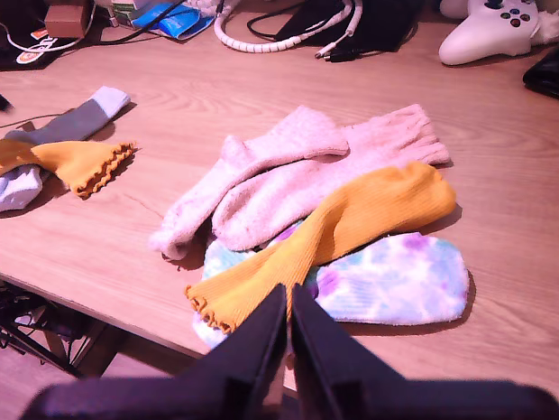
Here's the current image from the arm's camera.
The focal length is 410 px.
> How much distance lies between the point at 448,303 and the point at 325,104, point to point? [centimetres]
28.5 centimetres
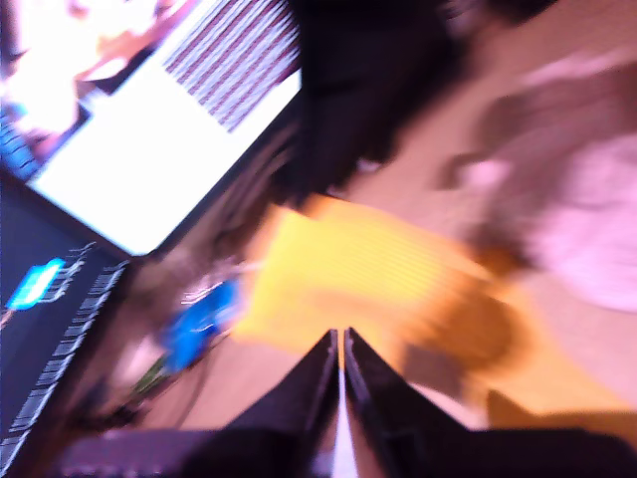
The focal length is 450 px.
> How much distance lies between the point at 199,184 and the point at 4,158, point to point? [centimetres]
19.3 centimetres
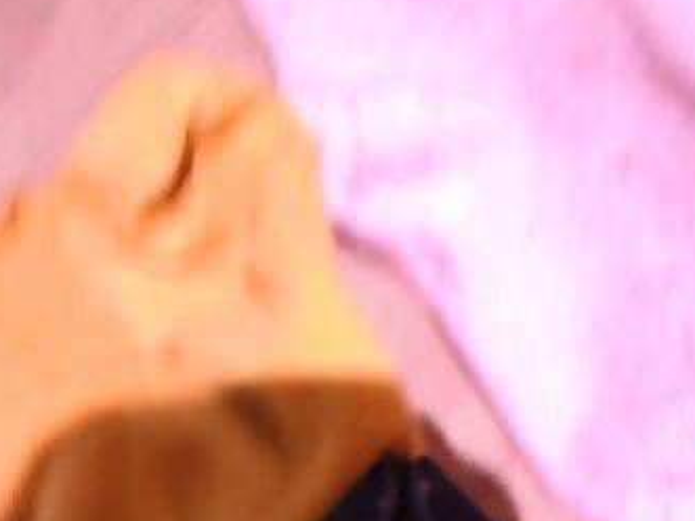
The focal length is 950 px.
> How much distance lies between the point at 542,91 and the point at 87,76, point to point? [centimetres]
10.7 centimetres
